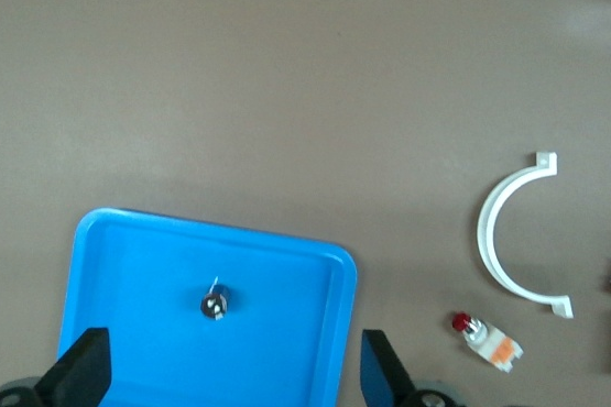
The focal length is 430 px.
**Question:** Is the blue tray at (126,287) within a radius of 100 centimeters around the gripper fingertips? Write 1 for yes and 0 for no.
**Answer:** 1

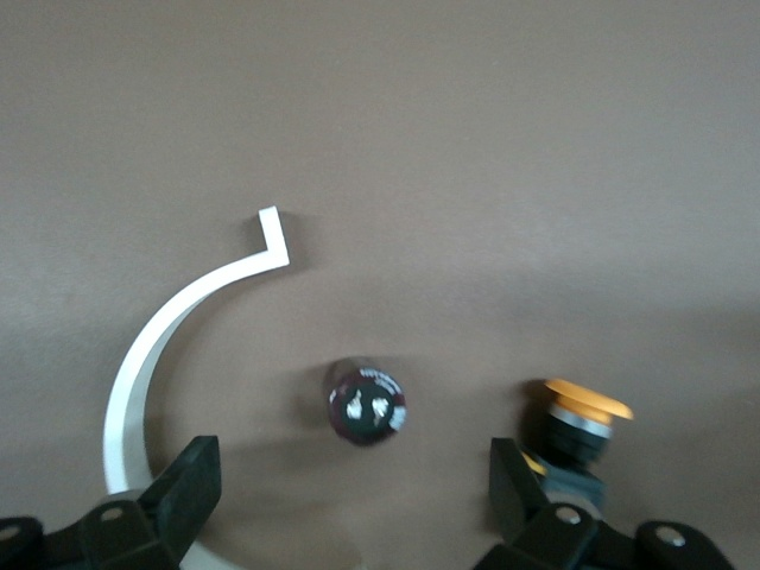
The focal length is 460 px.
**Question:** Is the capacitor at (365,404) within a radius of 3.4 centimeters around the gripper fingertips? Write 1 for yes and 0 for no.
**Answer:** 1

